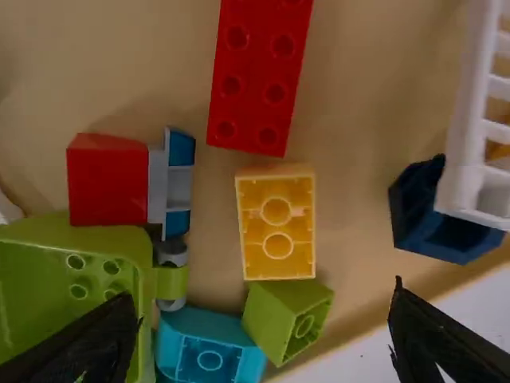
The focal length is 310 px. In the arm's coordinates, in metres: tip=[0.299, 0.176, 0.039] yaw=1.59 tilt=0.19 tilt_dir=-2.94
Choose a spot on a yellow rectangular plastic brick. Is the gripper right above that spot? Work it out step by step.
Yellow rectangular plastic brick: pixel (277, 227)
Where the gripper would land: (266, 248)
Offset right in the picture ≈ 0.005 m
Offset up in the picture ≈ 0.009 m
Picture right, in the arm's axes = (cos(yaw), sin(yaw)) = (cos(1.59), sin(1.59)) = (-0.019, 1.000)
Picture up, in the arm's axes = (-sin(yaw), cos(yaw)) = (-1.000, -0.019)
Move = offset right × picture right + offset up × picture up = 0.005 × (-0.019, 1.000) + 0.009 × (-1.000, -0.019) = (-0.009, 0.005) m
Target = tip + move = (0.299, 0.176) + (-0.009, 0.005) = (0.290, 0.181) m
Distance to move = √((-0.009)² + 0.005²) = 0.010 m
Lined up (within 0.02 m)? 0.010 < 0.02, so yes
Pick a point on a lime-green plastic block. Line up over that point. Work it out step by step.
Lime-green plastic block: pixel (276, 318)
Where the gripper would land: (266, 248)
Offset right in the picture ≈ 0.004 m
Offset up in the picture ≈ -0.035 m
Picture right, in the arm's axes = (cos(yaw), sin(yaw)) = (cos(1.59), sin(1.59)) = (-0.019, 1.000)
Picture up, in the arm's axes = (-sin(yaw), cos(yaw)) = (-1.000, -0.019)
Move = offset right × picture right + offset up × picture up = 0.004 × (-0.019, 1.000) + (-0.035) × (-1.000, -0.019) = (0.035, 0.005) m
Target = tip + move = (0.299, 0.176) + (0.035, 0.005) = (0.334, 0.181) m
Distance to move = √(0.035² + 0.005²) = 0.035 m
Lined up before moving (within 0.02 m)? 0.035 ≥ 0.02, so no
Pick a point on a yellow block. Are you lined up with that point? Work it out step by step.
Yellow block: pixel (277, 252)
Where the gripper would land: (266, 248)
Offset right in the picture ≈ 0.005 m
Offset up in the picture ≈ -0.003 m
Picture right, in the arm's axes = (cos(yaw), sin(yaw)) = (cos(1.59), sin(1.59)) = (-0.019, 1.000)
Picture up, in the arm's axes = (-sin(yaw), cos(yaw)) = (-1.000, -0.019)
Move = offset right × picture right + offset up × picture up = 0.005 × (-0.019, 1.000) + (-0.003) × (-1.000, -0.019) = (0.003, 0.005) m
Target = tip + move = (0.299, 0.176) + (0.003, 0.005) = (0.302, 0.181) m
Distance to move = √(0.003² + 0.005²) = 0.006 m
Lined up (within 0.02 m)? 0.006 < 0.02, so yes
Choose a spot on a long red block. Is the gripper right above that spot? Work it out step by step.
Long red block: pixel (256, 88)
Where the gripper would land: (266, 248)
Offset right in the picture ≈ -0.003 m
Offset up in the picture ≈ 0.065 m
Picture right, in the arm's axes = (cos(yaw), sin(yaw)) = (cos(1.59), sin(1.59)) = (-0.019, 1.000)
Picture up, in the arm's axes = (-sin(yaw), cos(yaw)) = (-1.000, -0.019)
Move = offset right × picture right + offset up × picture up = -0.003 × (-0.019, 1.000) + 0.065 × (-1.000, -0.019) = (-0.065, -0.004) m
Target = tip + move = (0.299, 0.176) + (-0.065, -0.004) = (0.234, 0.172) m
Distance to move = √((-0.065)² + (-0.004)²) = 0.065 m
Lined up (within 0.02 m)? 0.065 ≥ 0.02, so no
